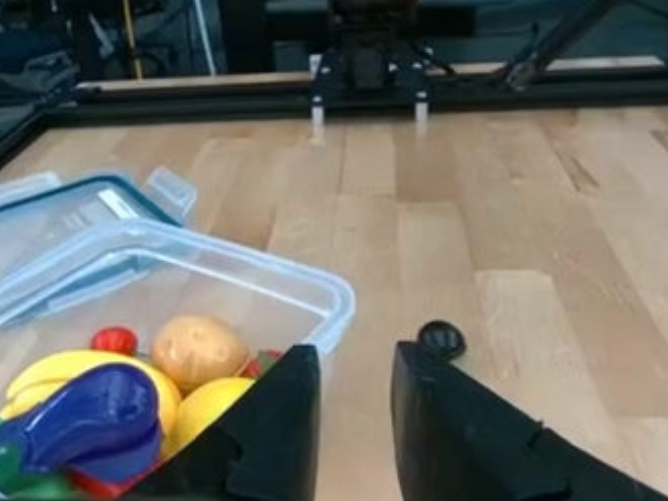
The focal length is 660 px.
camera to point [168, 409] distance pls It's about 289 millimeters away.
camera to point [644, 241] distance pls It's about 454 millimeters away.
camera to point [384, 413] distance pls It's about 323 millimeters away.
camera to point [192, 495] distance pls It's about 59 millimeters away.
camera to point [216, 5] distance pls It's about 964 millimeters away.
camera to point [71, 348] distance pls It's about 370 millimeters away.
